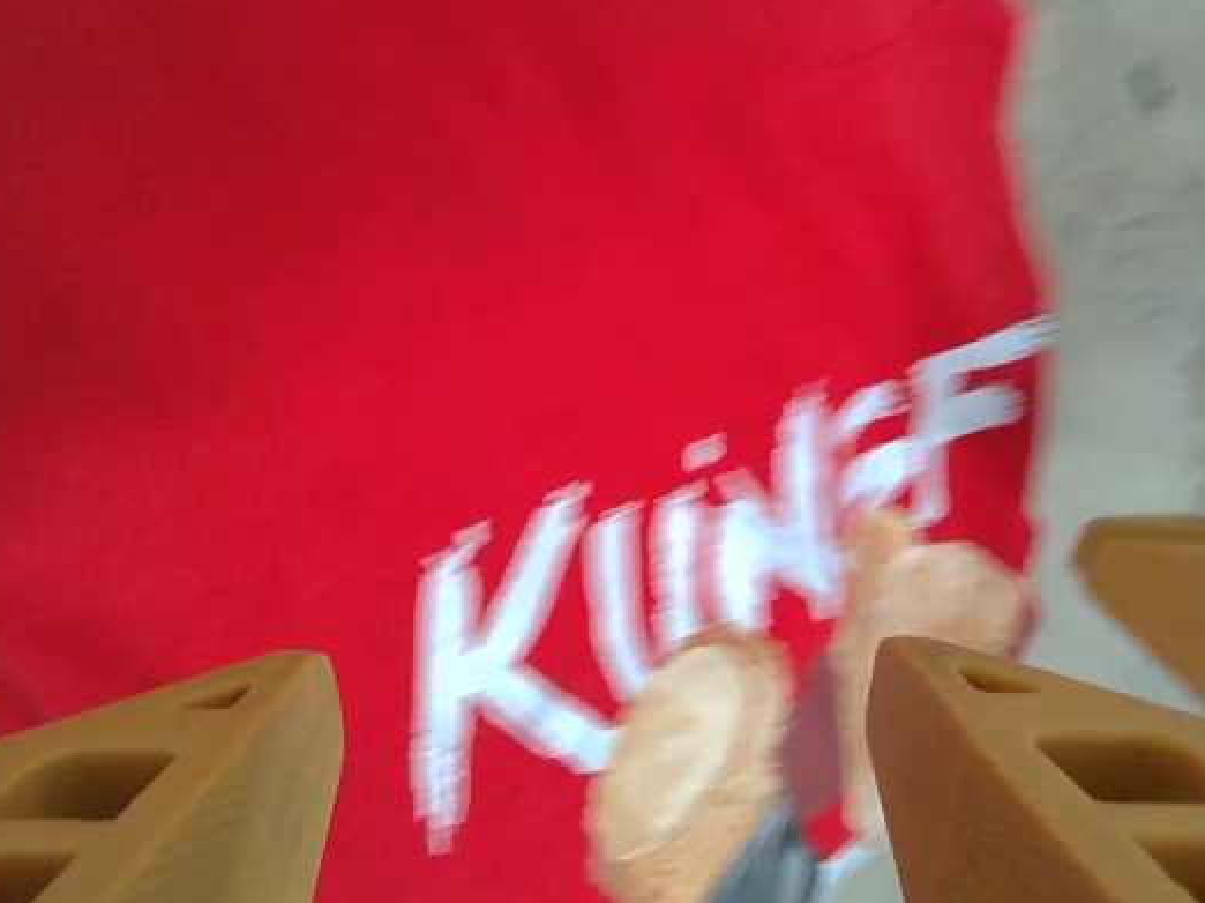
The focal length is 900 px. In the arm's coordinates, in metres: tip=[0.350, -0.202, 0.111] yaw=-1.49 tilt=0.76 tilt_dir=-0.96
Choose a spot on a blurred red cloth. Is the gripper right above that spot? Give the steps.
Blurred red cloth: pixel (437, 222)
Going straight down, the gripper lands at: (320, 524)
Offset right in the picture ≈ 0.022 m
Offset up in the picture ≈ 0.050 m
Picture right, in the arm's axes = (cos(yaw), sin(yaw)) = (cos(-1.49), sin(-1.49)) = (0.081, -0.997)
Picture up, in the arm's axes = (-sin(yaw), cos(yaw)) = (0.997, 0.081)
Move = offset right × picture right + offset up × picture up = 0.022 × (0.081, -0.997) + 0.050 × (0.997, 0.081) = (0.052, -0.018) m
Target = tip + move = (0.350, -0.202) + (0.052, -0.018) = (0.402, -0.220) m
Length of the move = √(0.052² + (-0.018)²) = 0.055 m
Lined up (within 0.02 m)? 0.055 ≥ 0.02, so no
